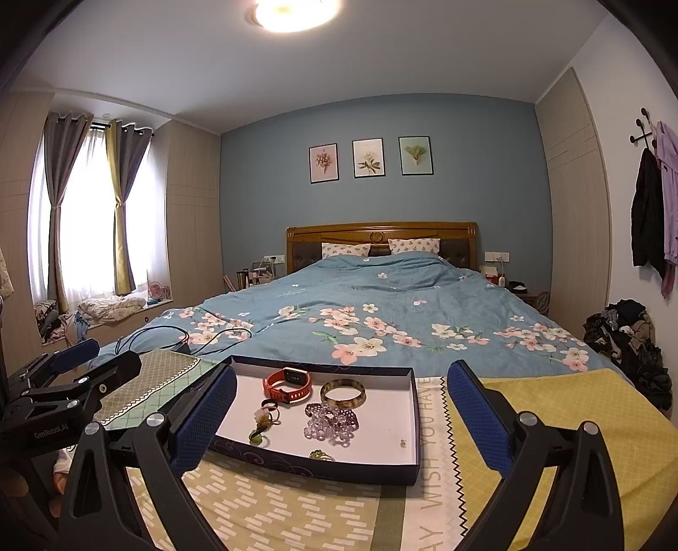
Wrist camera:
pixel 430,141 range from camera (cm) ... 204.2
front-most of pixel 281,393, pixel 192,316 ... pixel 281,393
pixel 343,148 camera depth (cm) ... 228.1
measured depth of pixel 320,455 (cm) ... 22.9
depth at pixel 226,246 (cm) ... 285.6
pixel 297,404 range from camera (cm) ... 32.3
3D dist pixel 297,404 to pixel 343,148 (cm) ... 251.0
